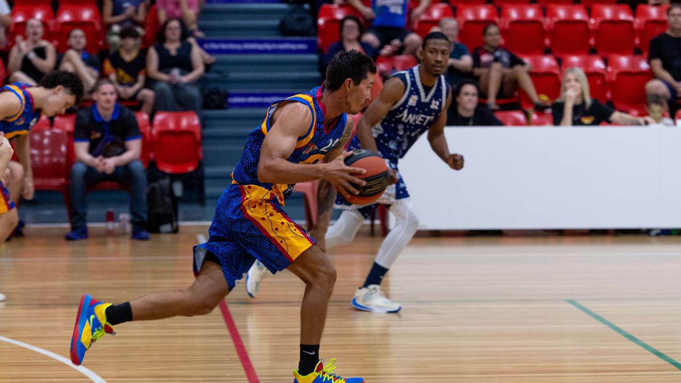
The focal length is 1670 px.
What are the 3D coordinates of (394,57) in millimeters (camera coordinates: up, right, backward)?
(1630, 658, -20312)

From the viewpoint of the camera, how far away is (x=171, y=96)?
19.4 meters

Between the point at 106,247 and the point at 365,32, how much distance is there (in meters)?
6.64

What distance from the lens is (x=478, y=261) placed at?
562 inches

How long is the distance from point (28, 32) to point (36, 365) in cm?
1160

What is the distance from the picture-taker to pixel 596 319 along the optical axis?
1020cm

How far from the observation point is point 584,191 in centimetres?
1686

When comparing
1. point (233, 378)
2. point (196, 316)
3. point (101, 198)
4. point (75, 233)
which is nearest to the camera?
point (233, 378)

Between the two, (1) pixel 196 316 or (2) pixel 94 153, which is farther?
(2) pixel 94 153

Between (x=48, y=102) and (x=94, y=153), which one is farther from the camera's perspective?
(x=94, y=153)

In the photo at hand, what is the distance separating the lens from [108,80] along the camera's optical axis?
58.7ft

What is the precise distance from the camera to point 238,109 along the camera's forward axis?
2106 centimetres

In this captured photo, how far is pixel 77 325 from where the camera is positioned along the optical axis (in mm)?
7570

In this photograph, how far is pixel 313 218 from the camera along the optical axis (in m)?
16.6

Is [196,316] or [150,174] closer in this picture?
[196,316]

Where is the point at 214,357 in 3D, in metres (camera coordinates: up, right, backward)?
(-0.86, -0.65, -8.63)

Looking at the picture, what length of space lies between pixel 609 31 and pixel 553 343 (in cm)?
1394

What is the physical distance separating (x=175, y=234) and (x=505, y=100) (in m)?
4.92

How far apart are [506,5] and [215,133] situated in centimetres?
490

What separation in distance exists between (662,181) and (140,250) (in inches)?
211

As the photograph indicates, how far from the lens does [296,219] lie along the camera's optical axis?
18.4 m

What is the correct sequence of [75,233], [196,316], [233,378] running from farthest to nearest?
[75,233] > [196,316] > [233,378]

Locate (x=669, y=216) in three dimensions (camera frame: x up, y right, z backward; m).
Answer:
(-0.26, 3.35, -16.95)
